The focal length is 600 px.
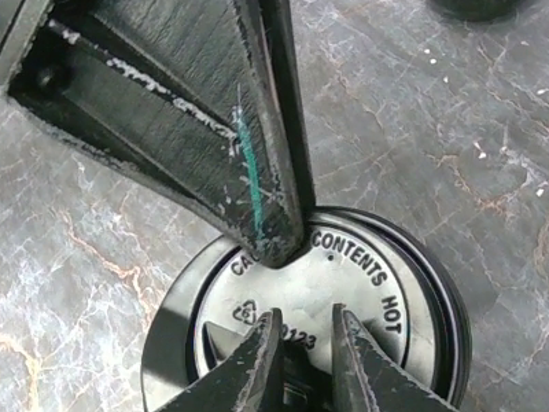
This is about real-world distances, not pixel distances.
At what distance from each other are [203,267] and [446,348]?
2.77 inches

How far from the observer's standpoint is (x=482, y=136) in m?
0.276

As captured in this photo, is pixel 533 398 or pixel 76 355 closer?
pixel 533 398

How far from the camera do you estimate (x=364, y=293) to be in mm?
152

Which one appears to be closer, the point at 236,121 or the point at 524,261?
the point at 236,121

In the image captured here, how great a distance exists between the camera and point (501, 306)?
0.780ft

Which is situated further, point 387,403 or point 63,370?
point 63,370

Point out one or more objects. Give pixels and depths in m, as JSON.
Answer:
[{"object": "round black lid", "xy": [341, 271], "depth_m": 0.156}]

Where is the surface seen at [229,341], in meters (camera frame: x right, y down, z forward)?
(-0.012, 0.036, 0.156)

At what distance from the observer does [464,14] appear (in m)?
0.299

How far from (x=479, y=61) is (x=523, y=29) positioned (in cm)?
2.8

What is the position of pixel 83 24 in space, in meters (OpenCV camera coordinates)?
(-0.042, -0.040, 0.137)

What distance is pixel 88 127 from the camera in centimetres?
14.9

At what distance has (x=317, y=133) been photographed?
11.93 inches

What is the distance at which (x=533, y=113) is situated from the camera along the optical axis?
0.897 ft

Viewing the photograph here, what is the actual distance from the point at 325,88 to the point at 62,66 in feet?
0.621

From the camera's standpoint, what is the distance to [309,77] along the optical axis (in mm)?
321

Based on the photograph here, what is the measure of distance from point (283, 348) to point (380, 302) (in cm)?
2.7
